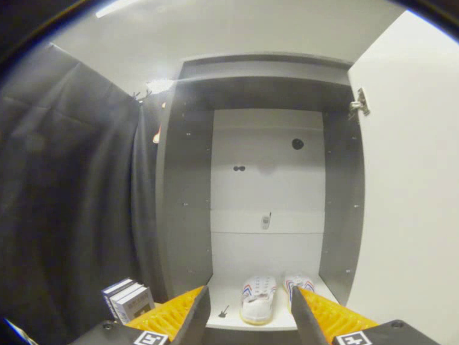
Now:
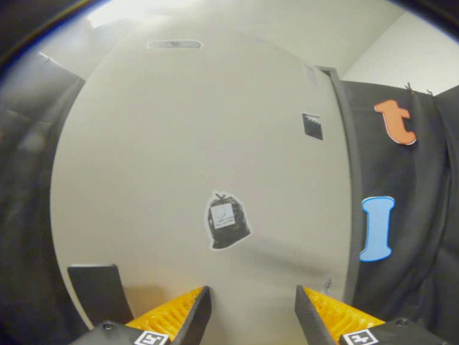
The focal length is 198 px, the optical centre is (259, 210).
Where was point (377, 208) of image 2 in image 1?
hidden
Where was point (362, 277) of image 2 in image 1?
hidden
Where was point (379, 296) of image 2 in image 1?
hidden
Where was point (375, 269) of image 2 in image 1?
hidden
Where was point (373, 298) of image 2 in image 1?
hidden
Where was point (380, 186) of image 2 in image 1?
hidden
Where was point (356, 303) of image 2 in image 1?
hidden
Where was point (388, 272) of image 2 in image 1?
hidden
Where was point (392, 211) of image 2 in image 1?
hidden
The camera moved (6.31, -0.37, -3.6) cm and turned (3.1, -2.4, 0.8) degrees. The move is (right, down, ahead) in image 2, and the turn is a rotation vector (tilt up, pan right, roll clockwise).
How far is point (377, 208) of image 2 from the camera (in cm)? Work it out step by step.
In image 1: hidden, so can't triangulate
Depth by eye ≈ 69.3 cm
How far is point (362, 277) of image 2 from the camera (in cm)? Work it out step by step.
In image 1: hidden, so can't triangulate
Depth by eye ≈ 71.6 cm
